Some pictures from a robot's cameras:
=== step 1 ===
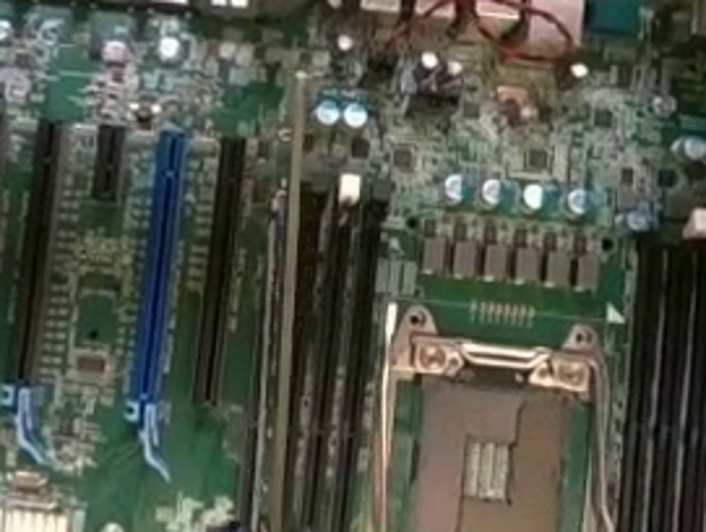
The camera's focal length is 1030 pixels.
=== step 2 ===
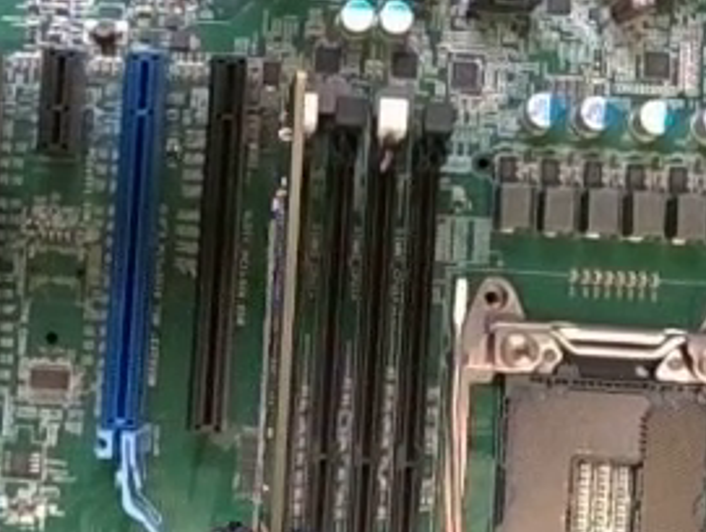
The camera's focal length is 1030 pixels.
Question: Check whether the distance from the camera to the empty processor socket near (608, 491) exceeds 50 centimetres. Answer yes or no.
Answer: No.

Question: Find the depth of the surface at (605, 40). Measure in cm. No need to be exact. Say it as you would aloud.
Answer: Twenty-six centimetres.

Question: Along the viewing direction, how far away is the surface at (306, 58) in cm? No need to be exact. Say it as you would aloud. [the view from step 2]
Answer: Twenty-six centimetres.

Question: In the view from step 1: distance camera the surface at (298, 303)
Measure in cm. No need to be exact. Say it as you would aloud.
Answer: Thirty-four centimetres.

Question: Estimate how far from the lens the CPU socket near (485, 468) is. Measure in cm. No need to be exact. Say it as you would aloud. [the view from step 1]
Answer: Thirty-five centimetres.

